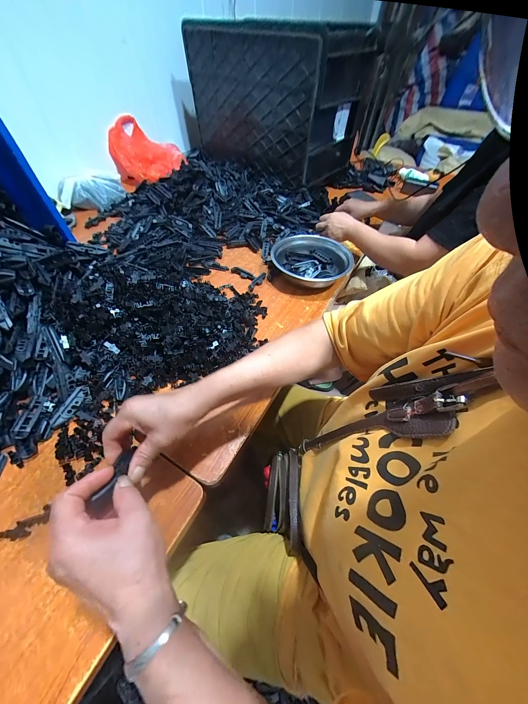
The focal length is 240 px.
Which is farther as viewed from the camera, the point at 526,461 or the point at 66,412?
the point at 66,412

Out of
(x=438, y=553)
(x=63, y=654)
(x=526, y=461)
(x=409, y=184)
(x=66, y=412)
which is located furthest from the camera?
(x=409, y=184)

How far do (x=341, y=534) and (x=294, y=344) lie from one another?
21.7 cm

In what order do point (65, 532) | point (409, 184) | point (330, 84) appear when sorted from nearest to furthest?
point (65, 532) < point (330, 84) < point (409, 184)

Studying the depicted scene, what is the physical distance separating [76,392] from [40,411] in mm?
50

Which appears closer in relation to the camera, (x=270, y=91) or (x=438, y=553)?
(x=438, y=553)

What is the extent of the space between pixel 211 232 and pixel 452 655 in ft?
2.769

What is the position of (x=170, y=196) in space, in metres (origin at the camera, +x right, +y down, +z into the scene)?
(-0.313, -0.522, 0.806)

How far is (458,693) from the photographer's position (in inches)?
4.68

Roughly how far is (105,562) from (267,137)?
1.250m

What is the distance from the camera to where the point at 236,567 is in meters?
0.391

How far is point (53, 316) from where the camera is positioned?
0.405m

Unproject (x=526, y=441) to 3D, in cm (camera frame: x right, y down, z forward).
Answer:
(15.6, 5.3, 14.2)

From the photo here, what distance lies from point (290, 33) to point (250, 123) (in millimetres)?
267

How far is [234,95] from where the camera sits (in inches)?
38.87

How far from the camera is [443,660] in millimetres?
131

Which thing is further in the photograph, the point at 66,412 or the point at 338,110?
the point at 338,110

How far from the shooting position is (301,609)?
1.061 ft

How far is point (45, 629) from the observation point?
26.1cm

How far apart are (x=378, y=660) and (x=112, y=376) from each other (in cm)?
45.3

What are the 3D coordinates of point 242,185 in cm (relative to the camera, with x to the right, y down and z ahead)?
(-9.0, -68.6, 99.0)

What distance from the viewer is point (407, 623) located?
0.505ft

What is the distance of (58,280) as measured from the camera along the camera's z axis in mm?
434
